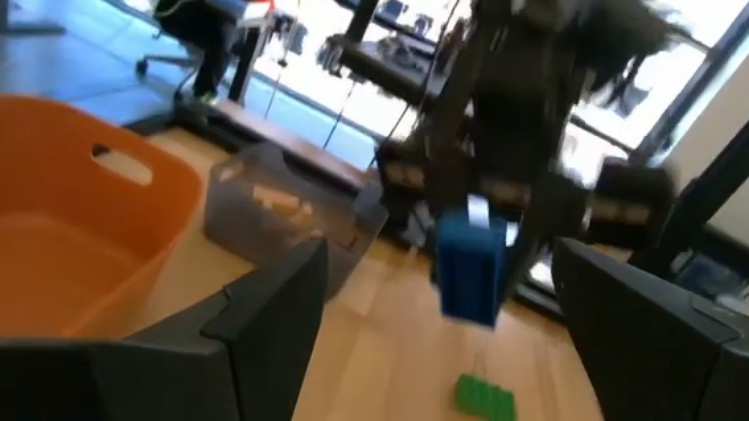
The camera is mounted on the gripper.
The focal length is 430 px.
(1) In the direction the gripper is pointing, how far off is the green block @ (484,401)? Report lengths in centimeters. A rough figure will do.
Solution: 26cm
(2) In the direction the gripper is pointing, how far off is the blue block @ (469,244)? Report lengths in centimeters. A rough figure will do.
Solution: 10cm
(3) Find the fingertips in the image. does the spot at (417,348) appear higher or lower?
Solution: Lower
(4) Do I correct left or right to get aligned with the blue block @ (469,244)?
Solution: Right
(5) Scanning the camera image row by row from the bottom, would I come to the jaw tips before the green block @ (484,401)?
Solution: No
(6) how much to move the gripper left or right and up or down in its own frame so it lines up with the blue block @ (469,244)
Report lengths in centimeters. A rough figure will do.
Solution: Right 3cm and down 5cm
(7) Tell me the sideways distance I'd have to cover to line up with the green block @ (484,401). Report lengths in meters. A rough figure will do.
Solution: Right 0.08m
